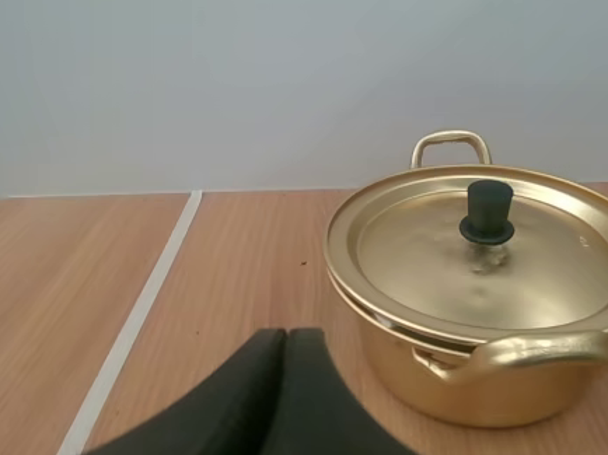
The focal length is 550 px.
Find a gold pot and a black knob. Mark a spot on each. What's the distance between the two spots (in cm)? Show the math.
Gold pot: pixel (495, 280), depth ≈ 25.9 cm
Black knob: pixel (486, 224), depth ≈ 27.9 cm
Difference in the image plane ≈ 2.7 cm
Depth difference = 27.9 - 25.9 = 2.0 cm
Straight-line distance = sqrt(difference in the image plane^2 + depth difference^2) = sqrt(2.7^2 + 2.0^2) = 3.4 cm
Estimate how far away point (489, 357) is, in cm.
20.5
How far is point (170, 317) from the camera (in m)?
0.35
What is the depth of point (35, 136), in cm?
47.4
